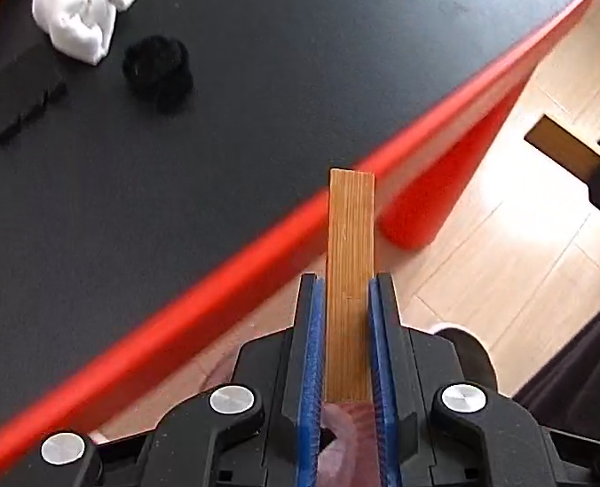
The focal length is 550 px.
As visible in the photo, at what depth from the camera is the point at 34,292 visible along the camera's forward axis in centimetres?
18.1

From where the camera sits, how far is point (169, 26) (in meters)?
0.24

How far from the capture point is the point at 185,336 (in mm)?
192

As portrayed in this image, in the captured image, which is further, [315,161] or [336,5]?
[336,5]

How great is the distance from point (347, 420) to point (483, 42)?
0.47 meters

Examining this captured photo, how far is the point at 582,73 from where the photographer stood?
3.302ft

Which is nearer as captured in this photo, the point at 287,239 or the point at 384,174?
the point at 287,239

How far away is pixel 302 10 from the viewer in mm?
262

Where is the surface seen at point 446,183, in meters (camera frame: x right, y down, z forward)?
(0.171, -0.068, 0.617)

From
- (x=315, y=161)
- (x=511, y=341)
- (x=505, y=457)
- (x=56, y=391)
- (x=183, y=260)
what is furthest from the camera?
(x=511, y=341)

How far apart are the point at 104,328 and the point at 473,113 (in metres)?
0.21

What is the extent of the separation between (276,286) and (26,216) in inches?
4.11

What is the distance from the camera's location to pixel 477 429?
7.5 centimetres

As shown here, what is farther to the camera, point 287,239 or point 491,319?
point 491,319

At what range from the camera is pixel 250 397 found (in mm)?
86

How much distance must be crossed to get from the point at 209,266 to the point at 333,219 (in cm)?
7.4

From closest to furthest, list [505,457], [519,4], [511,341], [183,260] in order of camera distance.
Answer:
[505,457], [183,260], [519,4], [511,341]

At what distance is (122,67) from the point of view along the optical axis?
228 millimetres

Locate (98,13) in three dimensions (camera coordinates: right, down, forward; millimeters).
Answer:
(-90, -97, 212)

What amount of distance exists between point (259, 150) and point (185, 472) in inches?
6.56

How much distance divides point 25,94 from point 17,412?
0.417ft

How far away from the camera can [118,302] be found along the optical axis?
186mm

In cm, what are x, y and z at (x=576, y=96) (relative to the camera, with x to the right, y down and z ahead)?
(55.5, -28.4, 96.8)
